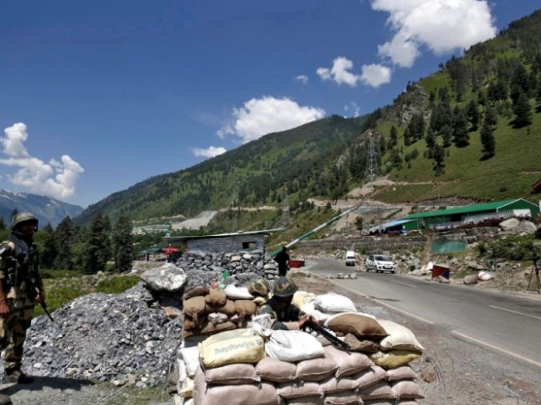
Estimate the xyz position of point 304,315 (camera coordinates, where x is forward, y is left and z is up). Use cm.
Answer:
(513, -49, -166)

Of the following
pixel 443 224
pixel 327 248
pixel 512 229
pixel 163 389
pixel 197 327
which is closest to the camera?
pixel 197 327

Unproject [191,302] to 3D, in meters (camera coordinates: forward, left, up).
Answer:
(5.59, 1.26, -1.59)

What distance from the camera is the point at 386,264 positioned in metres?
32.6

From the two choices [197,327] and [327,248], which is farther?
[327,248]

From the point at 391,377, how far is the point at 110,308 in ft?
24.3

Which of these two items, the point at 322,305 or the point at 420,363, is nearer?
the point at 322,305

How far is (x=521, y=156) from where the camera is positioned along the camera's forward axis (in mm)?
64506

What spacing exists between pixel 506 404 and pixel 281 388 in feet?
12.5

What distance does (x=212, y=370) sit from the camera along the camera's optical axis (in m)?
3.82

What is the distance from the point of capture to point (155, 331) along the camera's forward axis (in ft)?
28.3

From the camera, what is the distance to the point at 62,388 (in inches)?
246

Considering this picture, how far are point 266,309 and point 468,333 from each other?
25.4 feet

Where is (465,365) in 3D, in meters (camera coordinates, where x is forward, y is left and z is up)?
(7.15, -3.96, -3.33)

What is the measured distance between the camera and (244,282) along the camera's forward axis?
16403 mm

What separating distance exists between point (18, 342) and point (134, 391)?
7.19 ft

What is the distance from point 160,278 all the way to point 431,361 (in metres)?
7.17

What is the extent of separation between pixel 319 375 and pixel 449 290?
1789 cm

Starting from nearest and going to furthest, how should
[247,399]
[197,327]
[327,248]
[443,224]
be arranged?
[247,399], [197,327], [443,224], [327,248]

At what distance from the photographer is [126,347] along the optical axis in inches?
316

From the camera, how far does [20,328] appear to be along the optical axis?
229 inches

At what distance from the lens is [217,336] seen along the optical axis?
4.34 m

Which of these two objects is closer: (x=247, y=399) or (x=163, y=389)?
(x=247, y=399)
